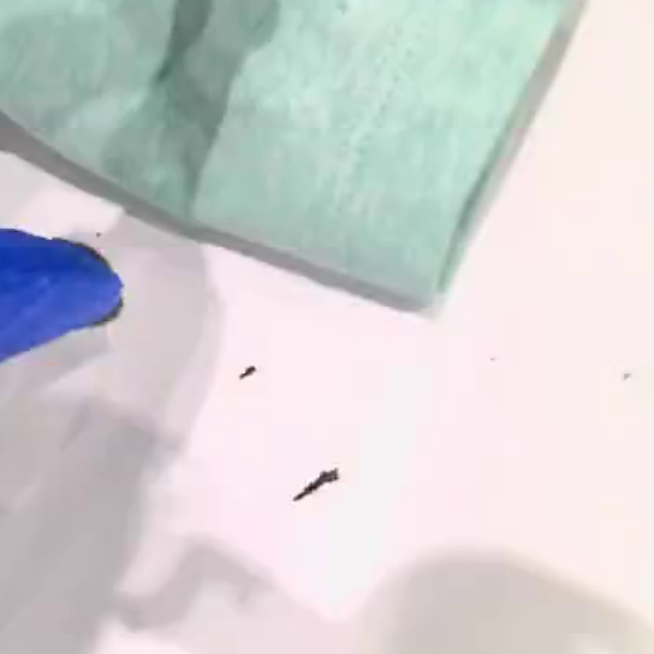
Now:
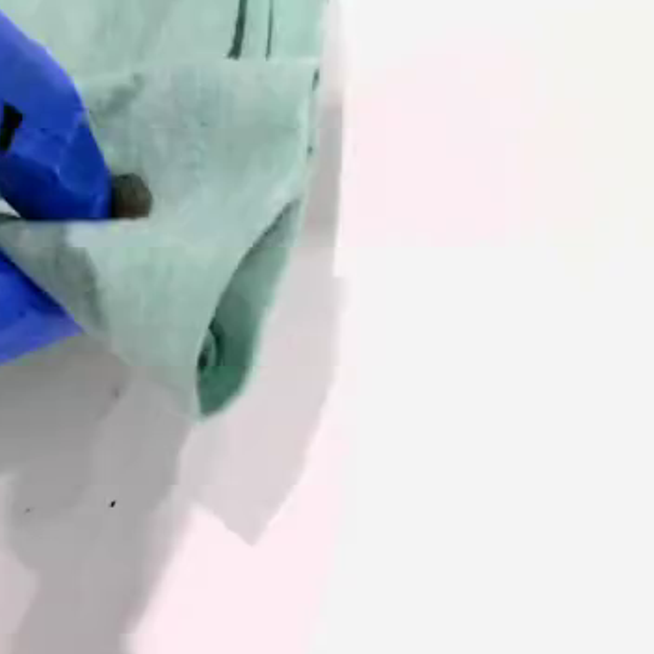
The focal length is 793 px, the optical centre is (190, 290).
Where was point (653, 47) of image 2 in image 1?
out of view
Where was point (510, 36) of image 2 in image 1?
out of view
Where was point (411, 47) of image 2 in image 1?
out of view
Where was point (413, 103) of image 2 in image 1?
out of view
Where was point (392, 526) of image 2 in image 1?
out of view
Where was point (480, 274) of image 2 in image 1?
out of view
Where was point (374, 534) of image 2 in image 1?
out of view
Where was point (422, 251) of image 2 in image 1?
out of view
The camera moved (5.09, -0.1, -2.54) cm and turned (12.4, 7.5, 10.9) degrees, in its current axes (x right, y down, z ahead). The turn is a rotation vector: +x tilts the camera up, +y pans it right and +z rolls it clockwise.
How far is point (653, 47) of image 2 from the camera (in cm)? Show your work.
In image 1: out of view, so can't triangulate
Depth ≈ 15.3 cm
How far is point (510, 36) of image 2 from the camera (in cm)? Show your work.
In image 1: out of view, so can't triangulate
Depth ≈ 16.2 cm
